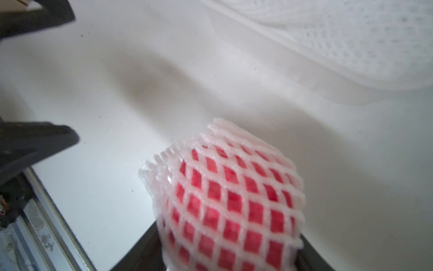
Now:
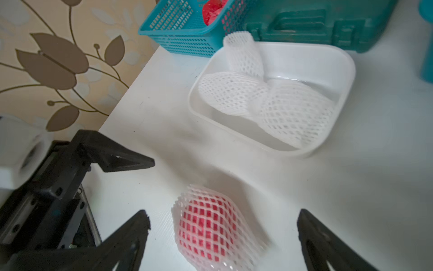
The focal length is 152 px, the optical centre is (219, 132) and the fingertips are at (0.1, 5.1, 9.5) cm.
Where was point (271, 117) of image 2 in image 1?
[353, 25]
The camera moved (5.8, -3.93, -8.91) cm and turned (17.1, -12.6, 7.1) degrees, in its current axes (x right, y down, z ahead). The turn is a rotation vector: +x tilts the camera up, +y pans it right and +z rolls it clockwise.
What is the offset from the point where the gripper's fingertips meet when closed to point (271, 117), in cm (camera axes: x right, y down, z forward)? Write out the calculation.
In image 1: (353, 25)
Lens distortion: small
Without the rotation = (353, 25) rotated by (-17.1, 12.6, -7.1) degrees = (379, 50)
Disparity in x = 379 − 271 = 108 px
Pixels from centre = 379 − 219 = 160 px
Depth = (focal length × move right − pixels from centre × move ahead) / disparity = (152 × 5.8 − 160 × (-8.91)) / 108 = (881.6 − (-1425.6)) / 108 = 2307.2 / 108 = 21.4 cm
Right of the camera = (x − centre x) × depth / focal length = (271 − 219) × 21.4 / 152 = 7.3 cm
Down from the camera = (y − centre y) × depth / focal length = (117 − 132) × 21.4 / 152 = -2.1 cm
From the fingertips = (right, down, depth) − fingertips = (7.3, -2.1, 21.4) − (0.1, 5.1, 9.5) = (7.2, -7.2, 11.9) cm
Is that point where the fingertips would close? no
